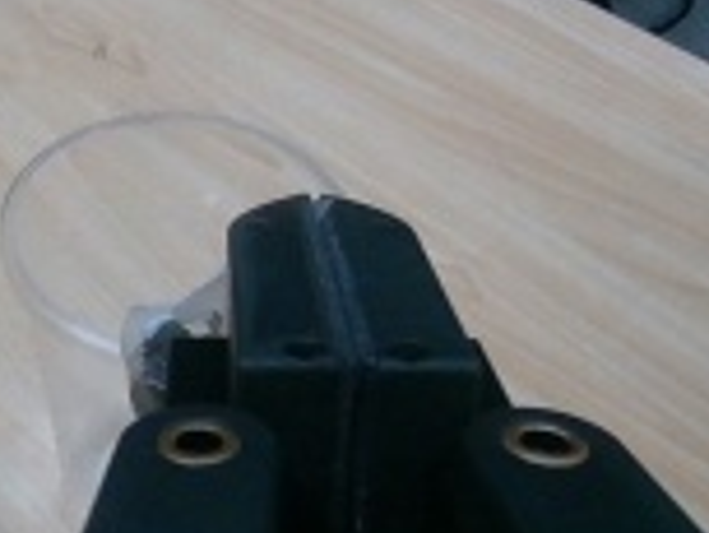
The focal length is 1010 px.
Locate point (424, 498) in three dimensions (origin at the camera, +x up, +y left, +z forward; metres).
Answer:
(-0.019, -0.005, 0.086)

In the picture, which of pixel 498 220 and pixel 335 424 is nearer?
pixel 335 424

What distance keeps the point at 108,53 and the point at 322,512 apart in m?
0.337

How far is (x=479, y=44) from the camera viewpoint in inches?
17.27

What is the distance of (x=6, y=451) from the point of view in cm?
25.8

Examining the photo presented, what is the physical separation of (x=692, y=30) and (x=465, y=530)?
1.819 m

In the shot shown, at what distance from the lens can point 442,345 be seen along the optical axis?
0.088 meters

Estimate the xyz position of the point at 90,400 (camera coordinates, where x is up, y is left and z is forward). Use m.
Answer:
(-0.026, 0.052, 0.193)

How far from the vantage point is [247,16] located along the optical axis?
42.7 centimetres

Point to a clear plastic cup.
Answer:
[159,183]

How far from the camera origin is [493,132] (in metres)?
0.395

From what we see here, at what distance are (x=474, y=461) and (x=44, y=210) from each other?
0.151 meters

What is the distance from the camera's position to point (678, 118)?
422mm

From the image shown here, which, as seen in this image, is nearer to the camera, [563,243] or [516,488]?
[516,488]

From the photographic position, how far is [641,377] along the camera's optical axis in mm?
319

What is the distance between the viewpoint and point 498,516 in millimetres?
70

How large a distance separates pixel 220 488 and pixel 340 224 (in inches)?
2.55

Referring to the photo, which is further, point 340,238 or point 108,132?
point 108,132
